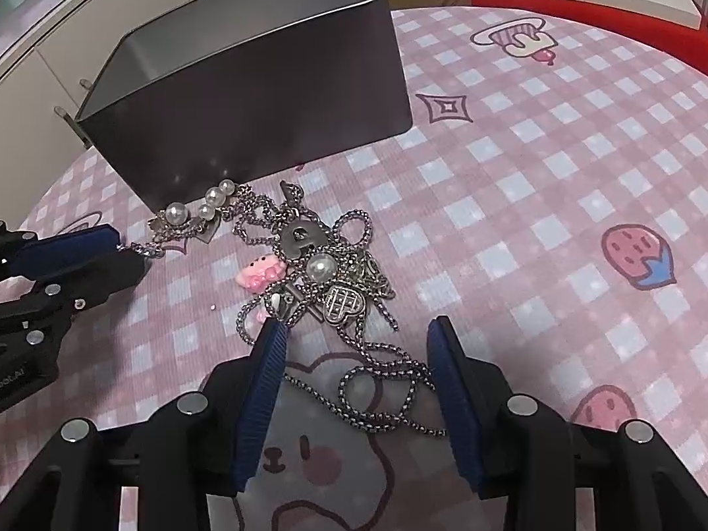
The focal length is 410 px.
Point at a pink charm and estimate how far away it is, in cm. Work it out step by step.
Position in the image: (265, 271)
Endpoints: (242, 287), (282, 260)
Size in the image = √((282 − 242)² + (287 − 260)²) = 48 px
True size ≈ 1.9 cm
Depth = focal length × true size ÷ size in the image = 410 × 1.9 ÷ 48 = 16.2 cm
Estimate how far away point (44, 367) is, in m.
0.097
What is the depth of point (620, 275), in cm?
12.2
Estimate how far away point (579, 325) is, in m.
0.117
